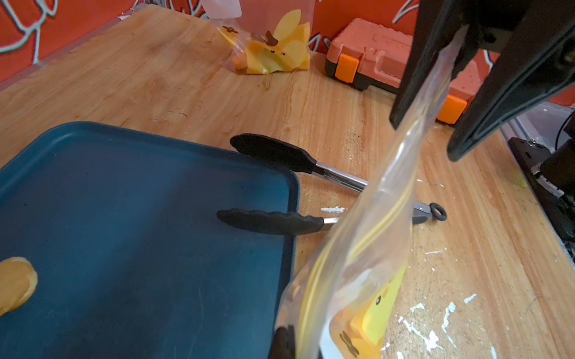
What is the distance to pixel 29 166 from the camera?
27.2 centimetres

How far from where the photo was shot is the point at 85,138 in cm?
30.7

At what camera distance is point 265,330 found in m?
0.207

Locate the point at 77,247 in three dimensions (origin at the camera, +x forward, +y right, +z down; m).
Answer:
(0.228, -0.171, 0.052)

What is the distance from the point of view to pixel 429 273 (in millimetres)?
269

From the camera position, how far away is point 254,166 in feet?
1.046

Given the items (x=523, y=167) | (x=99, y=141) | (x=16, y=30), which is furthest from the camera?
(x=523, y=167)

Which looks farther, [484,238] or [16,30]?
[16,30]

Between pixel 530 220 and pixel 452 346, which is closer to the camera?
pixel 452 346

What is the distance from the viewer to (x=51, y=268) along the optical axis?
0.215 metres

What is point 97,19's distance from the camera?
1.663 feet

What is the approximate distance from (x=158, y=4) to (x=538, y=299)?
2.682 ft

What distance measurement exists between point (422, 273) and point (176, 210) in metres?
0.250

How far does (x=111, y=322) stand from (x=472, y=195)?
416 mm

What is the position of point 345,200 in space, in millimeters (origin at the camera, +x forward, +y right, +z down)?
(313, 68, 23)

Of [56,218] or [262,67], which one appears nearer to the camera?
[56,218]

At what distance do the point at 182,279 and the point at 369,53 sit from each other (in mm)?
425

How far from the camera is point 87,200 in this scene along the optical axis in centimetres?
25.8

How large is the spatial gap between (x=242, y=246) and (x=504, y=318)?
259 mm

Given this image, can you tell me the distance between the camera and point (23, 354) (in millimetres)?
179

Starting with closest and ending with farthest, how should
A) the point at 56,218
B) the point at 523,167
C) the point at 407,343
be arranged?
1. the point at 407,343
2. the point at 56,218
3. the point at 523,167

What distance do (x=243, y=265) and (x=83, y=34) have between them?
49.5cm

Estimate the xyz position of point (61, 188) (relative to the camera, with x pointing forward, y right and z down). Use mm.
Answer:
(262, -210, 8)
